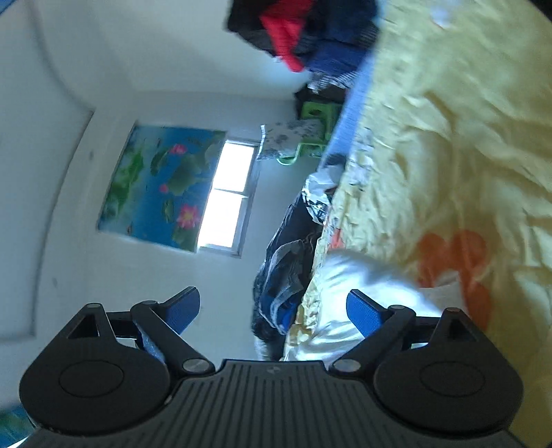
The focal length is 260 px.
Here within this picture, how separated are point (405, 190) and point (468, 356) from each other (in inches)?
7.79

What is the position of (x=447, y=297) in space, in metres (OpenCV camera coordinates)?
(0.101, 0.038, 0.121)

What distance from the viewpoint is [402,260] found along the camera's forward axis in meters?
0.201

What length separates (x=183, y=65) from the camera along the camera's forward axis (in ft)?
6.824

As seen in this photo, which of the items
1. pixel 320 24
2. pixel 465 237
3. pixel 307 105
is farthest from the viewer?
pixel 307 105

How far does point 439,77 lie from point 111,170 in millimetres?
2915

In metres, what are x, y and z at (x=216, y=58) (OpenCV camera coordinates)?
(-0.530, -1.626, 1.964)

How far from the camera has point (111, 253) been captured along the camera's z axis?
2.178m

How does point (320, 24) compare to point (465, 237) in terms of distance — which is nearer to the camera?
point (465, 237)

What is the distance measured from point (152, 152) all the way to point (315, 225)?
7.276ft

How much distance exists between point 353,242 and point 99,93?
3.094m

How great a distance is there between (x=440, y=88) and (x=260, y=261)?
2094mm

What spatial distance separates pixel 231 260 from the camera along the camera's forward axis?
7.217 feet

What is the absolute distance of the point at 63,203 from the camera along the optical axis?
206.2cm

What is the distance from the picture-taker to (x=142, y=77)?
2.250m

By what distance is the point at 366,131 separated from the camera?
1.168ft

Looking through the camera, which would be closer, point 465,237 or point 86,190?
point 465,237

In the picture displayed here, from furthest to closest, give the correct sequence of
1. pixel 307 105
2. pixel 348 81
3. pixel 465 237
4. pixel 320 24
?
pixel 307 105 → pixel 348 81 → pixel 320 24 → pixel 465 237

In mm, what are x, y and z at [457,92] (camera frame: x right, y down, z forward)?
(136, -103, 132)

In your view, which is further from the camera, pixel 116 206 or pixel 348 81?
pixel 116 206

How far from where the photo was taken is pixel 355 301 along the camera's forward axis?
11.6 centimetres

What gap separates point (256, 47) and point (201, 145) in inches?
49.65

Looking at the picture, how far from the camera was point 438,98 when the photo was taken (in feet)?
0.519
